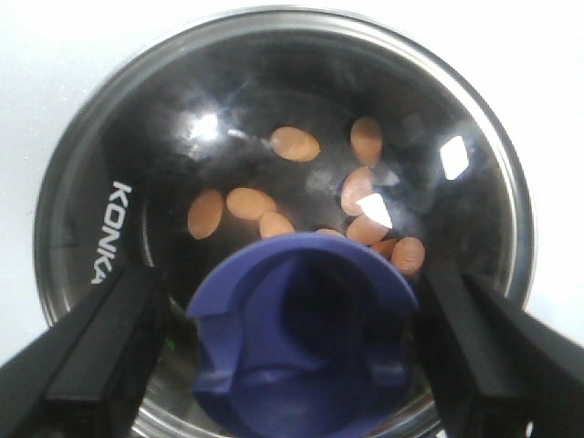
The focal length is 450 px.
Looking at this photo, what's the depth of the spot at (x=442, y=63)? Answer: 14.9 cm
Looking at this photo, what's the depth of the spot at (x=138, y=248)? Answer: 22.5 cm
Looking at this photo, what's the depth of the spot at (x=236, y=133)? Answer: 22.3 cm
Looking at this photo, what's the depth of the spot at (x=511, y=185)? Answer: 15.5 cm
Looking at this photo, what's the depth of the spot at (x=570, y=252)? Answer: 26.2 cm
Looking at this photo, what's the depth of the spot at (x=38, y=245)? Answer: 15.4 cm
